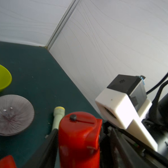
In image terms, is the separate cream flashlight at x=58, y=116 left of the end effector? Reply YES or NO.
YES
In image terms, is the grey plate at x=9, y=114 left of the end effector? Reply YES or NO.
YES
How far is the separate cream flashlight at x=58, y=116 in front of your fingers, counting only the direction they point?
The separate cream flashlight at x=58, y=116 is 22.3 centimeters ahead.
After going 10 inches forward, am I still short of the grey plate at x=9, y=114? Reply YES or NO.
NO
